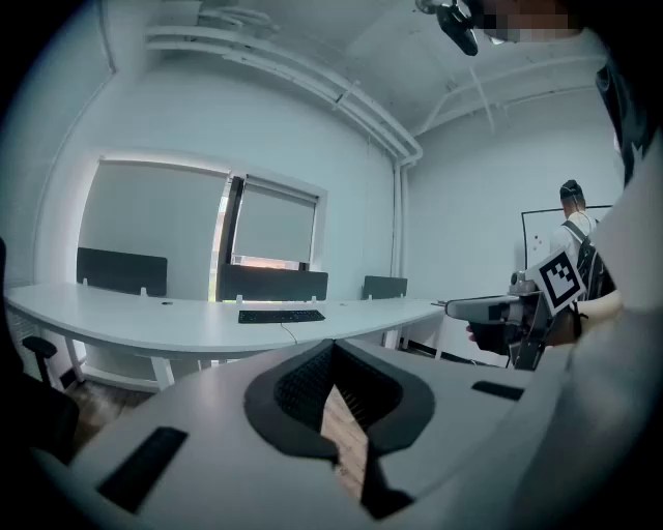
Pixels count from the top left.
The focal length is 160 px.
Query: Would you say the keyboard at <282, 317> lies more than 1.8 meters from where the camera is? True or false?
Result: False
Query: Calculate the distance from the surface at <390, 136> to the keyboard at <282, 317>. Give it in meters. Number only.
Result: 2.27
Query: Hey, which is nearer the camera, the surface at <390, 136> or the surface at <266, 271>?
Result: surface at <266, 271>
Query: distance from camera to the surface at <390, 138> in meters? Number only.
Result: 1.59
